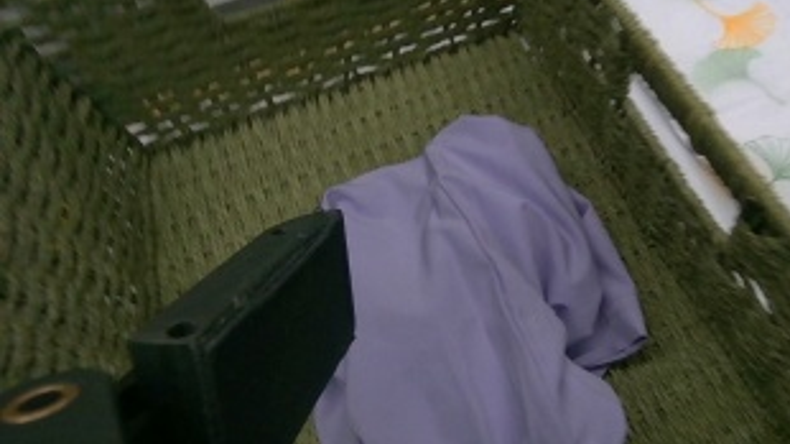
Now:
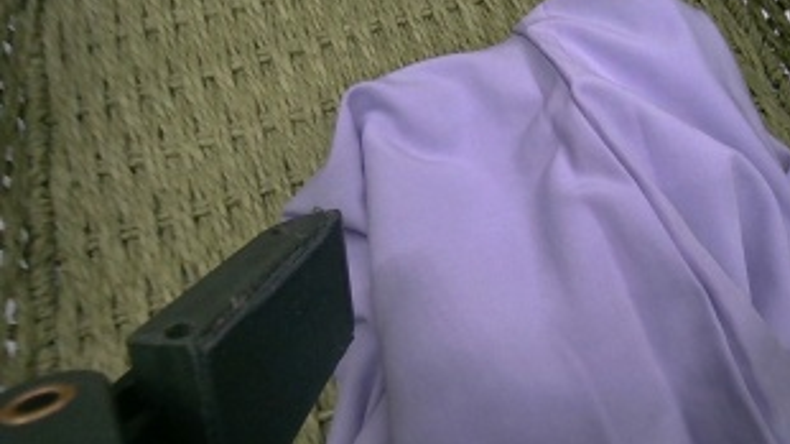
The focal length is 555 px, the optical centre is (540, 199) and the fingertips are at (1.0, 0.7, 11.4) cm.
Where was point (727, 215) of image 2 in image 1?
[520, 234]
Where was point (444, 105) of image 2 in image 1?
[379, 193]
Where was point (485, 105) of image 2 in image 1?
[400, 191]
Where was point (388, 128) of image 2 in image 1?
[349, 208]
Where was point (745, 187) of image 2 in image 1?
[533, 219]
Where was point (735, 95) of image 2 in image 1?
[542, 172]
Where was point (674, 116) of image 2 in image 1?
[500, 185]
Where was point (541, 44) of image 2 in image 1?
[429, 157]
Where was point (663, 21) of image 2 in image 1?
[500, 137]
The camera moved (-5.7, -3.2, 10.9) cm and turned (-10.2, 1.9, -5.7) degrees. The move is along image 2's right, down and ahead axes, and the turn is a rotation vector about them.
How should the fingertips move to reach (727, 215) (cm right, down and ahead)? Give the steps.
Match in image 1: (520, 234)
Lens distortion: small
With the camera's turn undone = (520, 234) rotated by (10.2, -1.9, 5.7) degrees = (503, 132)
Parallax in x = 503 − 727 = -224 px
Pixels from centre = 503 − 540 = -37 px
Depth = (focal length × move right − pixels from centre × move ahead) ÷ parallax = (555 × (-5.7) − (-37) × 10.9) ÷ (-224) = (-3163.5 − (-403.3)) ÷ (-224) = -2760.2 ÷ (-224) = 12.3 cm
Right of the camera = (x − centre x) × depth ÷ focal length = (727 − 540) × 12.3 ÷ 555 = 4.1 cm
Down from the camera = (y − centre y) × depth ÷ focal length = (215 − 199) × 12.3 ÷ 555 = 0.4 cm
Offset = (right, down, depth) − fingertips = (4.1, 0.4, 12.3) − (1.0, 0.7, 11.4) = (3.1, -0.3, 0.9) cm
If I closed now, would that point be between the fingertips? maybe
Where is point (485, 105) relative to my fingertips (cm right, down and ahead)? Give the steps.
Match in image 1: (400, 191)
Lens distortion: small
With the camera's turn undone = (400, 191) rotated by (10.2, -1.9, 5.7) degrees = (384, 75)
Parallax in x = 384 − 485 = -101 px
Pixels from centre = 384 − 540 = -156 px
Depth = (focal length × move right − pixels from centre × move ahead) ÷ parallax = (555 × (-5.7) − (-156) × 10.9) ÷ (-101) = (-3163.5 − (-1700.4)) ÷ (-101) = -1463.1 ÷ (-101) = 14.5 cm
Right of the camera = (x − centre x) × depth ÷ focal length = (485 − 540) × 14.5 ÷ 555 = -1.4 cm
Down from the camera = (y − centre y) × depth ÷ focal length = (105 − 199) × 14.5 ÷ 555 = -2.5 cm
Offset = (right, down, depth) − fingertips = (-1.4, -2.5, 14.5) − (1.0, 0.7, 11.4) = (-2.4, -3.2, 3.1) cm
If I closed now, would that point be between the fingertips? no
